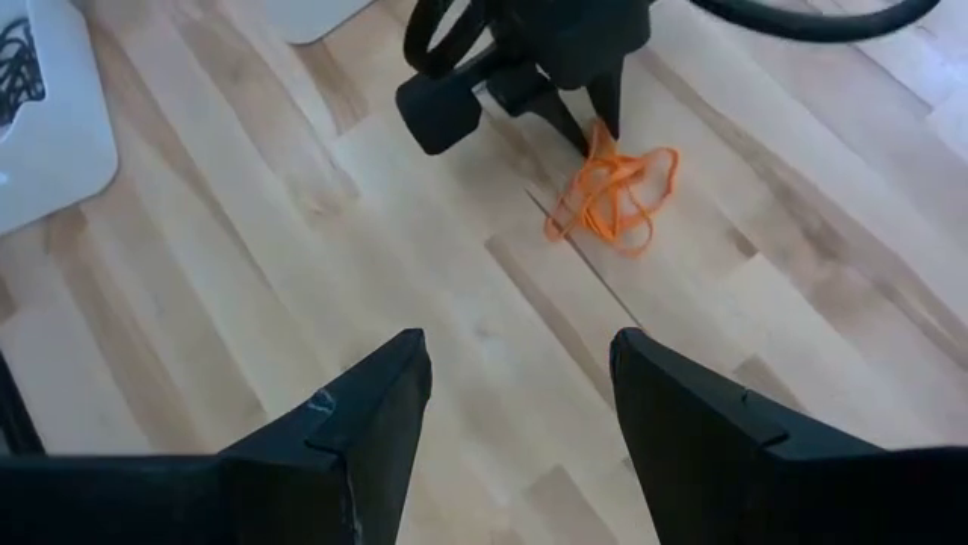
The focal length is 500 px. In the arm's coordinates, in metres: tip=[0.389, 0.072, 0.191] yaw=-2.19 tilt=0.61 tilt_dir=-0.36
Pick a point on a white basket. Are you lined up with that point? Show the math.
White basket: pixel (58, 152)
Going straight down, the gripper lands at: (557, 375)
Error right in the image ≈ -0.322 m
Error up in the image ≈ 0.144 m
Image right, in the arm's axes = (cos(yaw), sin(yaw)) = (cos(-2.19), sin(-2.19)) = (-0.580, -0.814)
Image up, in the arm's axes = (-sin(yaw), cos(yaw)) = (0.814, -0.580)
Move = error right × image right + error up × image up = -0.322 × (-0.580, -0.814) + 0.144 × (0.814, -0.580) = (0.304, 0.179) m
Target = tip + move = (0.389, 0.072) + (0.304, 0.179) = (0.693, 0.251) m
Distance to move = √(0.304² + 0.179²) = 0.353 m
Lined up (within 0.02 m)? 0.353 ≥ 0.02, so no
